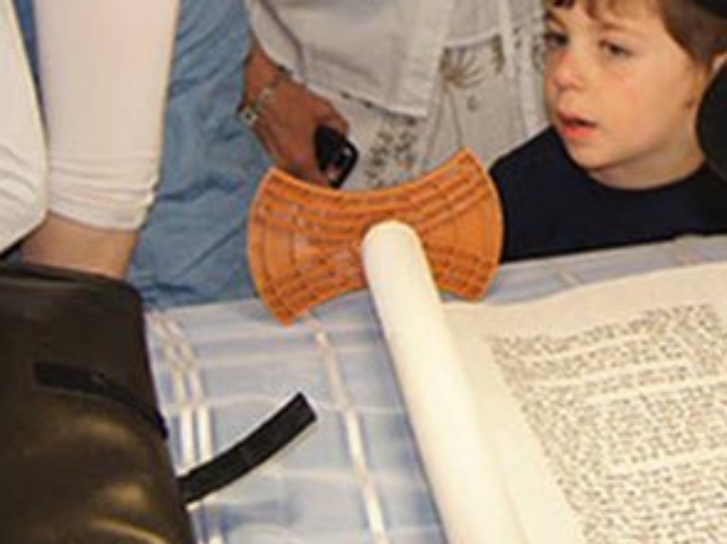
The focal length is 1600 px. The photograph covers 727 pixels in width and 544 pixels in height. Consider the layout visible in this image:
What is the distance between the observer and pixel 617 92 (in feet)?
5.58

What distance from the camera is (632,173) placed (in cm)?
176

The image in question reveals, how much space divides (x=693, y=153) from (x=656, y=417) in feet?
2.02

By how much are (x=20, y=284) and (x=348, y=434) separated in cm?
28

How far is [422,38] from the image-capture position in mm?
1791

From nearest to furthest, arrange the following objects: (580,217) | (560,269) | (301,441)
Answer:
(301,441), (560,269), (580,217)

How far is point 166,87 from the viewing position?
1434 millimetres

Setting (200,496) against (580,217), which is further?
(580,217)

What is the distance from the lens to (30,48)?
1486 millimetres

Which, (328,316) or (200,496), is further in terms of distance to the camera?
(328,316)

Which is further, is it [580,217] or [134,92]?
[580,217]

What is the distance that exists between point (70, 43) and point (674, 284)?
0.56 m

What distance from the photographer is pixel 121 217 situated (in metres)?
1.43

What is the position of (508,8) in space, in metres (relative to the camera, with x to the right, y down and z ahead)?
(0.16, -0.30, 1.83)

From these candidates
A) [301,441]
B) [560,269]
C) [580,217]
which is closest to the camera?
[301,441]

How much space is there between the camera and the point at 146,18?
1364 mm

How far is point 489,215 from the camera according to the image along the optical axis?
4.53 feet

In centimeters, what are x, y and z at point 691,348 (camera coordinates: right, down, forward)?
(26, 6, 129)

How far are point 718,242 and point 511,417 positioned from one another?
0.40 meters

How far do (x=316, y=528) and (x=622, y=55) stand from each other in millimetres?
762

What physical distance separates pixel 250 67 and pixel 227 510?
76 cm

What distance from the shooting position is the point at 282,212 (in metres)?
1.38

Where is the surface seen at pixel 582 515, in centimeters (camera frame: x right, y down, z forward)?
(15, 17, 111)
